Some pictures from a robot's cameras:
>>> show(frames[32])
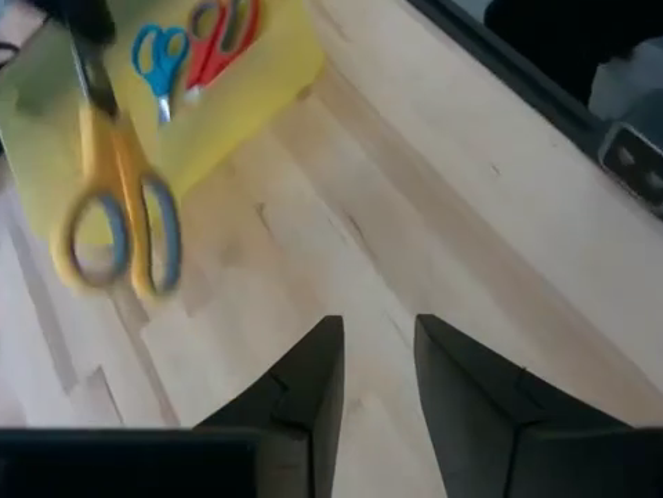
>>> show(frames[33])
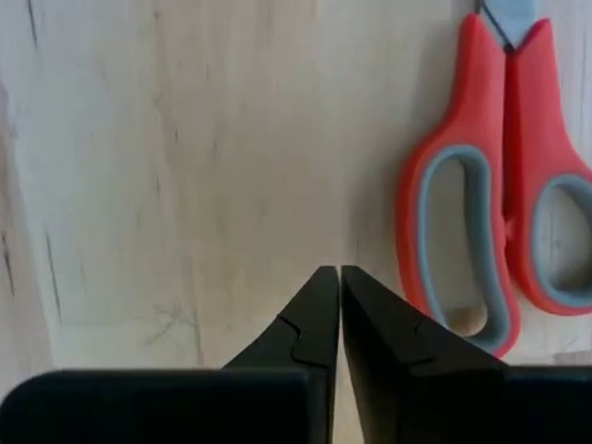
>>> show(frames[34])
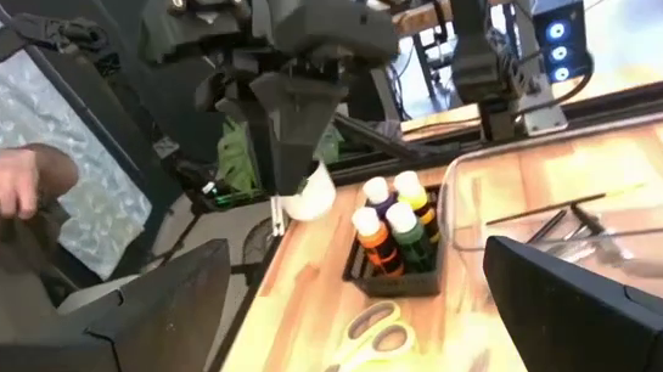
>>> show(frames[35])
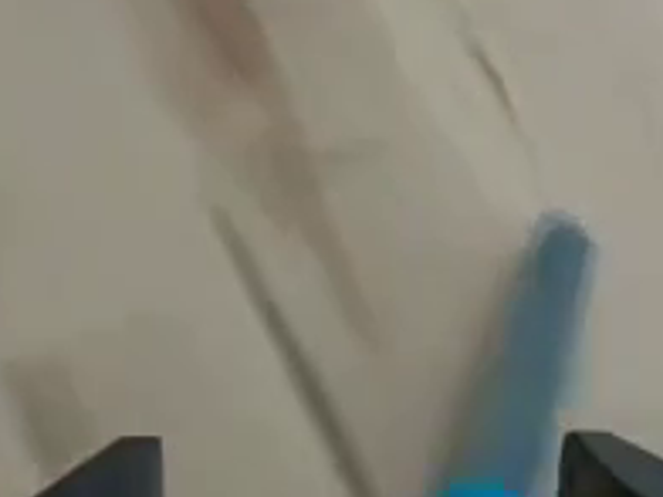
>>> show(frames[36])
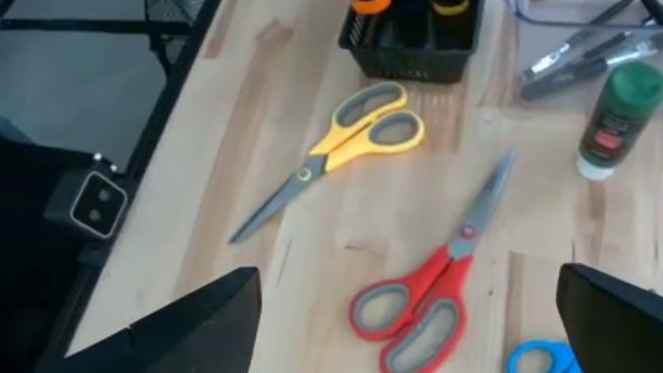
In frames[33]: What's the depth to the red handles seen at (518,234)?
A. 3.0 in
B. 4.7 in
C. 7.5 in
B
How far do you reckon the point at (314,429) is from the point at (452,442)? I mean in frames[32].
1.3 in.
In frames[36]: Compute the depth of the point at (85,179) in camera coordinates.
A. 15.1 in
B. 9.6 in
A
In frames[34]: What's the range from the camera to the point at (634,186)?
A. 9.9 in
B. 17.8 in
B
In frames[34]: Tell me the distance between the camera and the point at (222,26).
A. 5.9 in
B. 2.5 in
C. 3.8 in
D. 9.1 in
D
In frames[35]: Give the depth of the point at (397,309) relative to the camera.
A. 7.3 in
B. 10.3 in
A
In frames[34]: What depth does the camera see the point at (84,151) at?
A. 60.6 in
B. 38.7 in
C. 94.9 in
C
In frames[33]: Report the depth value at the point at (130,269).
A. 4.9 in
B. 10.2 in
A
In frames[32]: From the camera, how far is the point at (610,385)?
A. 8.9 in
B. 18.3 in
A
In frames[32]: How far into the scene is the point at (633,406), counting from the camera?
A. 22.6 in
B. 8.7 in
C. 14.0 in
B
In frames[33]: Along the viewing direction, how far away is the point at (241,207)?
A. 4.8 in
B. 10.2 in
A
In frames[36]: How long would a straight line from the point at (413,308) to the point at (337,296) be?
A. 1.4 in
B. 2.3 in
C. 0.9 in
B
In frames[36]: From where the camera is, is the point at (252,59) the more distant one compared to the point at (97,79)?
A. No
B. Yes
A
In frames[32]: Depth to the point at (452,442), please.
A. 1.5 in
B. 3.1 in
B
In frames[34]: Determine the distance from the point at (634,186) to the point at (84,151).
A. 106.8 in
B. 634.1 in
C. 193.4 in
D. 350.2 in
A
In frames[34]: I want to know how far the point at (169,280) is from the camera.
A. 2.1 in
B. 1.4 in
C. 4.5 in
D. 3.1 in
D
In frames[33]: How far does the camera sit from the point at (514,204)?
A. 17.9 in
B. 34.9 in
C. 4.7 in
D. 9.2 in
C
